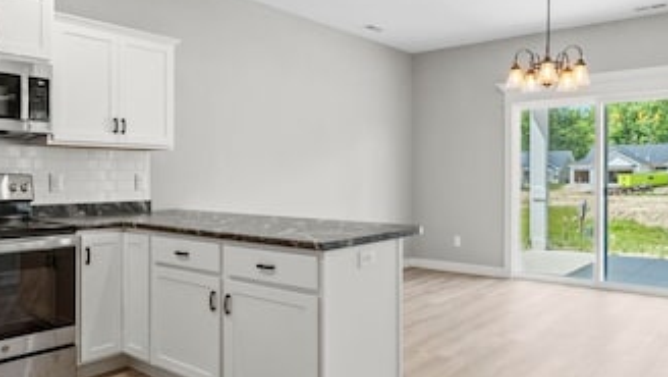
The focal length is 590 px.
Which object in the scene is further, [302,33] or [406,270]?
[406,270]

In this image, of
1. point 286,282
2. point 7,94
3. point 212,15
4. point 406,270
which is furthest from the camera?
point 406,270

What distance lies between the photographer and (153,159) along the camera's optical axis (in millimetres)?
4245

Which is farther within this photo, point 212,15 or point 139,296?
point 212,15

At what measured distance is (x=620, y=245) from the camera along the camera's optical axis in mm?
6167

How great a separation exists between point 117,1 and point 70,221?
5.29ft

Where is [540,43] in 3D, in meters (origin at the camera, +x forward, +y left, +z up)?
(6.43, -2.20, 1.56)

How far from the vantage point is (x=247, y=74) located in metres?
5.07

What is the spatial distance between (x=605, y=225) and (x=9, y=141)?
553 cm

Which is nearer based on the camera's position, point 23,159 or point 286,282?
point 286,282

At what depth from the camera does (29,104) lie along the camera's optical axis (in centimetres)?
317

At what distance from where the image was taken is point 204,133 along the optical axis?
467 centimetres

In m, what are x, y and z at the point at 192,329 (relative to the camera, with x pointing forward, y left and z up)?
(3.02, 0.75, -0.73)

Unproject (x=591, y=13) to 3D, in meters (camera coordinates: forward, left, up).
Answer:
(5.65, -2.40, 1.66)

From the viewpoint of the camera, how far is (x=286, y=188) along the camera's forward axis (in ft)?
18.1

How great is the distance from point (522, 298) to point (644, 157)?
187 cm

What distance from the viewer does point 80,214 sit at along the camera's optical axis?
374 cm

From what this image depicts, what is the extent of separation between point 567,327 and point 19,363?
151 inches

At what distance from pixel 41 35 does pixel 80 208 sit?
1.14 meters

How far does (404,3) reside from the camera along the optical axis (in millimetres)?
5260

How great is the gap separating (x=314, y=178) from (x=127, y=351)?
2.88 meters

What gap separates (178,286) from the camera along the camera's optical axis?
309 centimetres

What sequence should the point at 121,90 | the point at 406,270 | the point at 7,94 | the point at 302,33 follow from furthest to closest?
the point at 406,270 > the point at 302,33 > the point at 121,90 > the point at 7,94
